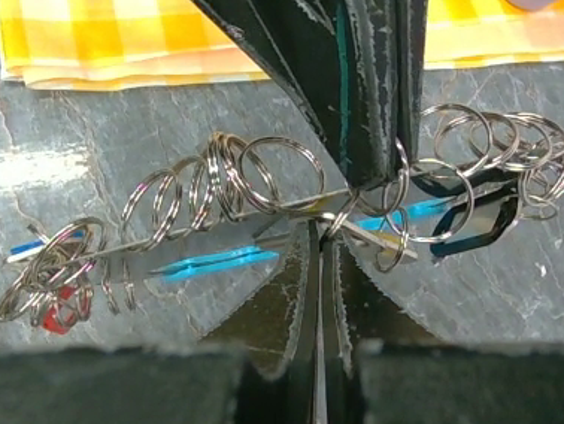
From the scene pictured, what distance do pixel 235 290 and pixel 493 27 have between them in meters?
0.277

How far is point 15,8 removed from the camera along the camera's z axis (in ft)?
1.102

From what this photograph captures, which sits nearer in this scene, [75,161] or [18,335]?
[18,335]

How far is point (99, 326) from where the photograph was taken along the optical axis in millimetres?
329

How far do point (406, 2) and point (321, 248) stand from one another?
5.6 cm

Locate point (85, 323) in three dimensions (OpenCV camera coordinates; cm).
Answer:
(-10.4, 5.9, 32.7)

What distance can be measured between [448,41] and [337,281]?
0.355 metres

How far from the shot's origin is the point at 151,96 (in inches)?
14.08

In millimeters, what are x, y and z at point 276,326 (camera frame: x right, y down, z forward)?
(-1, 17, 88)

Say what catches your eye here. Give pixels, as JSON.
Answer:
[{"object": "keyring", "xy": [221, 217]}]

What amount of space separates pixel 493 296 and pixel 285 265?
0.309 m

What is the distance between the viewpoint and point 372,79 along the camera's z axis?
0.374 ft

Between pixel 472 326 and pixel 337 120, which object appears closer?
pixel 337 120

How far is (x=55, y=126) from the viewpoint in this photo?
13.45 inches

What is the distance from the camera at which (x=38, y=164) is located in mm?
336

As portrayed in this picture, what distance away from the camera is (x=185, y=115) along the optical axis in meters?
0.361

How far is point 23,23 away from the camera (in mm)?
336

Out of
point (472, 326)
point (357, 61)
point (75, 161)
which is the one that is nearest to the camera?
point (357, 61)
